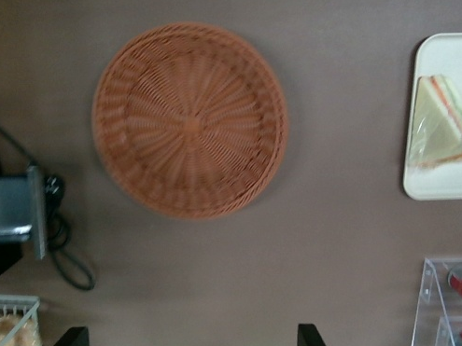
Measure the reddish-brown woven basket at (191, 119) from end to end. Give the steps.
Actual size ≈ 29.1 cm
Endpoints: (120, 51), (261, 191)
Size in pixels = √((261 − 120)² + (191 − 51)²) = 199 px
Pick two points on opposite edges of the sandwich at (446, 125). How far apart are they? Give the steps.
Actual size ≈ 13.8 cm
Endpoints: (446, 77), (446, 162)
Size in pixels = 162 − 77 = 85 px
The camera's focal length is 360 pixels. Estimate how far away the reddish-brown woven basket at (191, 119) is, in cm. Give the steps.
Depth = focal length × actual size ÷ size in pixels = 360 × 29.1 ÷ 199 = 52.6 cm
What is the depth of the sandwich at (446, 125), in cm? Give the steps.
Depth = focal length × actual size ÷ size in pixels = 360 × 13.8 ÷ 85 = 58.4 cm
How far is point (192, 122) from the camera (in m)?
0.581
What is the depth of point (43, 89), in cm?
58.1
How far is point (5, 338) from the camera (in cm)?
58.9
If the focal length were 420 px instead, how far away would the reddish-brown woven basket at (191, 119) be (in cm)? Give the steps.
Depth = focal length × actual size ÷ size in pixels = 420 × 29.1 ÷ 199 = 61.4 cm
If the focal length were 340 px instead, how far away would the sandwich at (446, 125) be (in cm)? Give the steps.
Depth = focal length × actual size ÷ size in pixels = 340 × 13.8 ÷ 85 = 55.2 cm
